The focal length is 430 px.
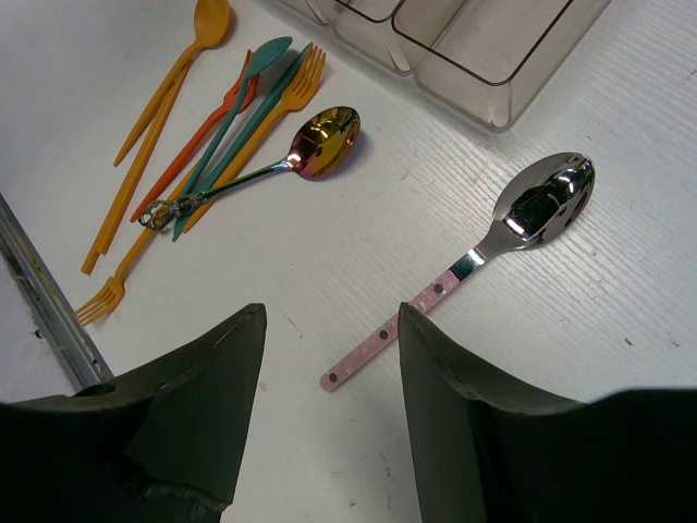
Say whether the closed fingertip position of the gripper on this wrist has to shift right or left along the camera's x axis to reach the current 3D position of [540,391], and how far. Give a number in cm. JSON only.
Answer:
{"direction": "right", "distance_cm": 4.3}

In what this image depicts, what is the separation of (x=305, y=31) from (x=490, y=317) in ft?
0.832

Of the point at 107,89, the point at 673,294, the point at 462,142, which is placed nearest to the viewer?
the point at 673,294

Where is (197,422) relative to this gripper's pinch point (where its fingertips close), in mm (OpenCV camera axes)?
(-24, 14, -64)

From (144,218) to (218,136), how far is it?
9.7 cm

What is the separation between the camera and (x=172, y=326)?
0.346m

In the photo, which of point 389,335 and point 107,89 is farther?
point 107,89

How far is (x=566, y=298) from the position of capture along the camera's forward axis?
0.246 m

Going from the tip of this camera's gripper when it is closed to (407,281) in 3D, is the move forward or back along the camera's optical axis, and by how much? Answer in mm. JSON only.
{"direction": "forward", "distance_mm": 131}

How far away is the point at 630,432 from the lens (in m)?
0.034

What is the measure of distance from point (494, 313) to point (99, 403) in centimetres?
23.3

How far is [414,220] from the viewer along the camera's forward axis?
0.283m

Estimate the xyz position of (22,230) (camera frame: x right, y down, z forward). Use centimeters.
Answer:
(-33.1, -3.8, 42.7)

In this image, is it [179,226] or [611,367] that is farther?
[179,226]

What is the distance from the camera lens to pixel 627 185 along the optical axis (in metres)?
0.240

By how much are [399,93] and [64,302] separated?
1.157 ft

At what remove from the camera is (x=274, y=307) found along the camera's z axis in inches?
12.35

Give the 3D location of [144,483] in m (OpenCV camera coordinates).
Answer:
(-0.032, 0.033, 0.066)

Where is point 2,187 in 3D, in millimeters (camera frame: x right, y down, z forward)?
(-365, -84, 445)

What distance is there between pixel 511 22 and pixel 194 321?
1.020 feet

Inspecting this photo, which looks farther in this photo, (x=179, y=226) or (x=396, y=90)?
(x=179, y=226)

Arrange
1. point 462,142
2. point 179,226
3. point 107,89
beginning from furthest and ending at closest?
point 107,89, point 179,226, point 462,142

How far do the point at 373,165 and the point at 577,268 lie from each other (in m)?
0.146

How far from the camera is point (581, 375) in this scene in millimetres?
240

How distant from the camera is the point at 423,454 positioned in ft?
0.337

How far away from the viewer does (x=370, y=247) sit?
292 millimetres

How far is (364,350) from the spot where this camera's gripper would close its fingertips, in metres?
0.139
